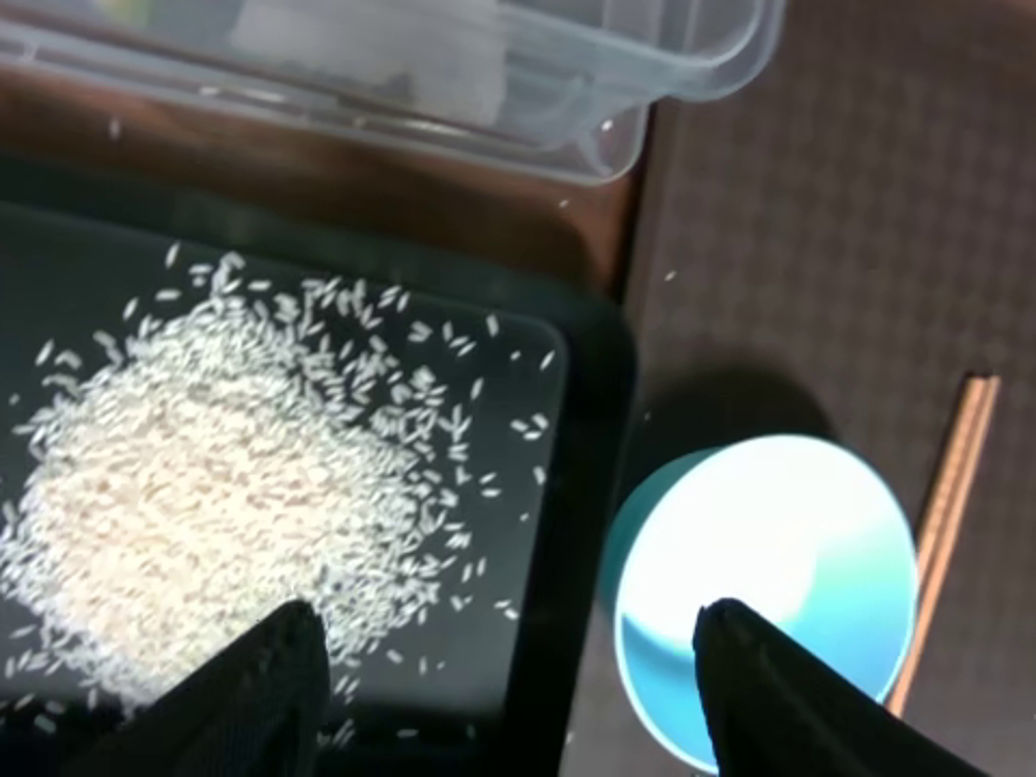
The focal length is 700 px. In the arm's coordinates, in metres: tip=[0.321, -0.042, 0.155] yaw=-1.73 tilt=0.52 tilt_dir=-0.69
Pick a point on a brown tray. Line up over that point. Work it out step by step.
Brown tray: pixel (916, 208)
Where the gripper would land: (376, 475)
Error right in the image ≈ 0.232 m
Error up in the image ≈ 0.113 m
Image right, in the arm's axes = (cos(yaw), sin(yaw)) = (cos(-1.73), sin(-1.73)) = (-0.159, -0.987)
Image up, in the arm's axes = (-sin(yaw), cos(yaw)) = (0.987, -0.159)
Move = error right × image right + error up × image up = 0.232 × (-0.159, -0.987) + 0.113 × (0.987, -0.159) = (0.075, -0.247) m
Target = tip + move = (0.321, -0.042) + (0.075, -0.247) = (0.396, -0.289) m
Length of the move = √(0.075² + (-0.247)²) = 0.258 m
Lined up before moving (within 0.02 m)? 0.258 ≥ 0.02, so no
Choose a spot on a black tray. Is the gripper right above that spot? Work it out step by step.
Black tray: pixel (33, 266)
Where the gripper would land: (376, 475)
Error right in the image ≈ -0.108 m
Error up in the image ≈ 0.069 m
Image right, in the arm's axes = (cos(yaw), sin(yaw)) = (cos(-1.73), sin(-1.73)) = (-0.159, -0.987)
Image up, in the arm's axes = (-sin(yaw), cos(yaw)) = (0.987, -0.159)
Move = error right × image right + error up × image up = -0.108 × (-0.159, -0.987) + 0.069 × (0.987, -0.159) = (0.085, 0.096) m
Target = tip + move = (0.321, -0.042) + (0.085, 0.096) = (0.406, 0.054) m
Length of the move = √(0.085² + 0.096²) = 0.128 m
Lined up (within 0.02 m)? 0.128 ≥ 0.02, so no
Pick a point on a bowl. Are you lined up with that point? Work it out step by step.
Bowl: pixel (771, 521)
Where the gripper would land: (376, 475)
Error right in the image ≈ 0.155 m
Error up in the image ≈ -0.021 m
Image right, in the arm's axes = (cos(yaw), sin(yaw)) = (cos(-1.73), sin(-1.73)) = (-0.159, -0.987)
Image up, in the arm's axes = (-sin(yaw), cos(yaw)) = (0.987, -0.159)
Move = error right × image right + error up × image up = 0.155 × (-0.159, -0.987) + (-0.021) × (0.987, -0.159) = (-0.045, -0.150) m
Target = tip + move = (0.321, -0.042) + (-0.045, -0.150) = (0.276, -0.192) m
Length of the move = √((-0.045)² + (-0.150)²) = 0.157 m
Lined up (within 0.02 m)? 0.157 ≥ 0.02, so no
